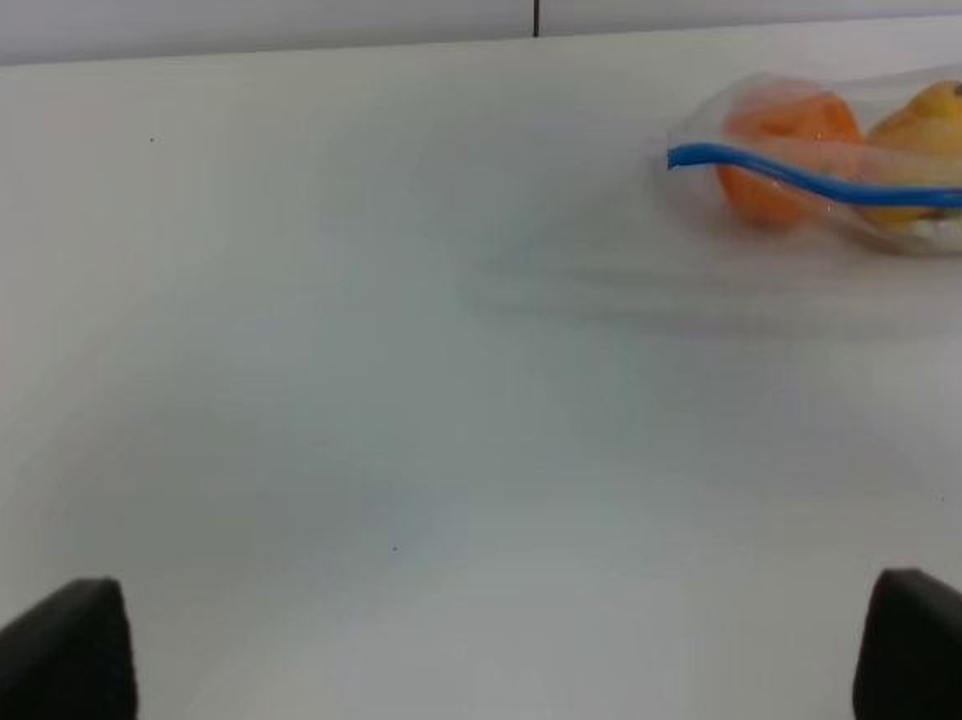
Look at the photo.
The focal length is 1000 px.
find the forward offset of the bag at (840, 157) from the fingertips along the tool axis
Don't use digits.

thirty-four centimetres

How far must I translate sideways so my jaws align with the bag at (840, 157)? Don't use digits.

right sixteen centimetres

